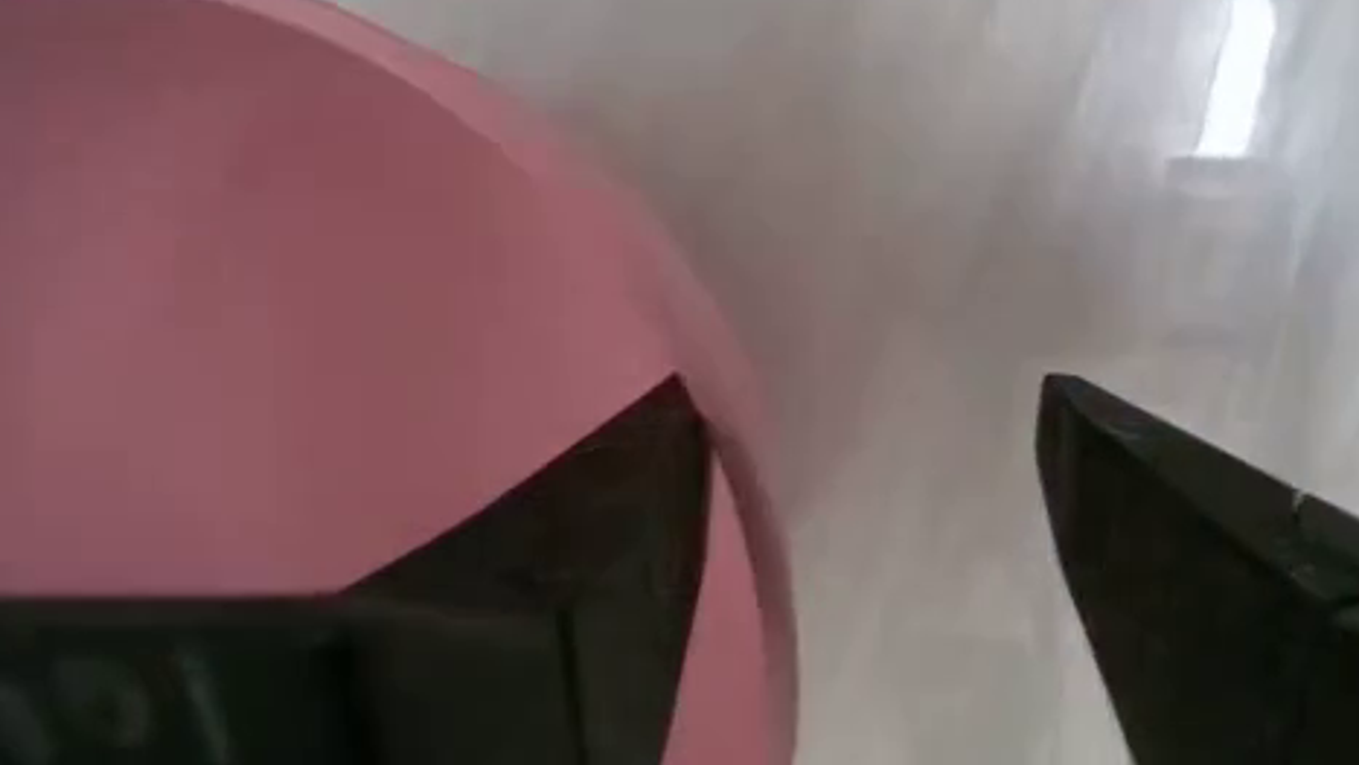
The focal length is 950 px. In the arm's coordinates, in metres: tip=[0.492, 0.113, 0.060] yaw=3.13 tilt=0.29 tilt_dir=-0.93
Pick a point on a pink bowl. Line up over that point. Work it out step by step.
Pink bowl: at (266, 295)
Spot straight below the gripper: (908, 318)
Offset right in the picture ≈ -0.096 m
Offset up in the picture ≈ 0.007 m
Picture right, in the arm's axes = (cos(yaw), sin(yaw)) = (cos(3.13), sin(3.13)) = (-1.000, 0.012)
Picture up, in the arm's axes = (-sin(yaw), cos(yaw)) = (-0.012, -1.000)
Move = offset right × picture right + offset up × picture up = -0.096 × (-1.000, 0.012) + 0.007 × (-0.012, -1.000) = (0.096, -0.008) m
New position = tip + move = (0.492, 0.113) + (0.096, -0.008) = (0.588, 0.105) m
Length of the move = √(0.096² + (-0.008)²) = 0.096 m
Already lined up (within 0.02 m)? 0.096 ≥ 0.02, so no
